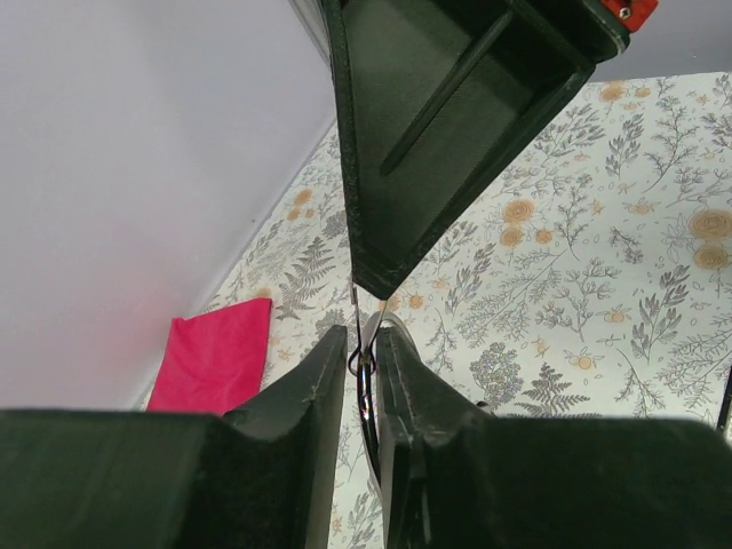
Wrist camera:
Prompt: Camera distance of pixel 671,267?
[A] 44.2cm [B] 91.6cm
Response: [A] 44.2cm

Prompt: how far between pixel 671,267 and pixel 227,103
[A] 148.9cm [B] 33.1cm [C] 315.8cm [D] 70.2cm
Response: [D] 70.2cm

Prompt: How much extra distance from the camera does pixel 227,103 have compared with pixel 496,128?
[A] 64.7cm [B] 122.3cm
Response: [A] 64.7cm

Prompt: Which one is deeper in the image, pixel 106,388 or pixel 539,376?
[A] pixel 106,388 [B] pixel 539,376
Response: [A] pixel 106,388

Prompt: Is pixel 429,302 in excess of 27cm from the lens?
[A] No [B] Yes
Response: [B] Yes

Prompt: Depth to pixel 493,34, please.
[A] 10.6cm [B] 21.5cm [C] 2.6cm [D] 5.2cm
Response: [A] 10.6cm

